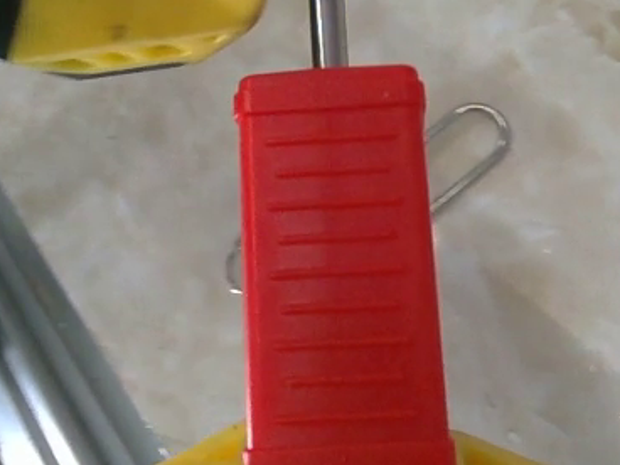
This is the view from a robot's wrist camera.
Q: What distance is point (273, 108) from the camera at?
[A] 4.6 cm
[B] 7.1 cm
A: B
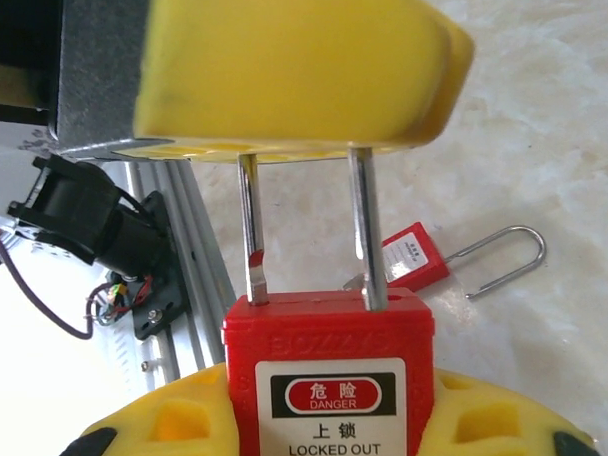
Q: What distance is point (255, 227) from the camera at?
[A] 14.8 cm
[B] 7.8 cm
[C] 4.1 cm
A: B
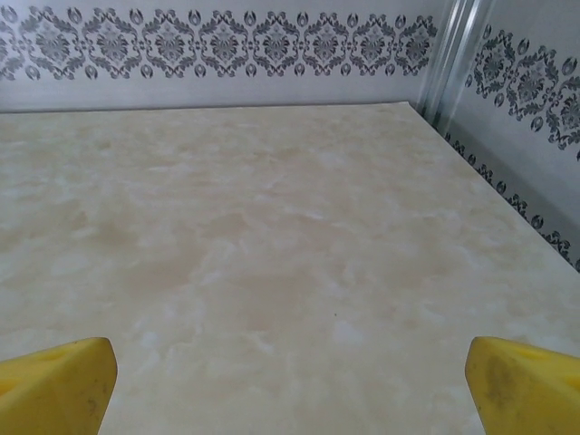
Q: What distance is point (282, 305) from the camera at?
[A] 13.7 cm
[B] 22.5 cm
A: B
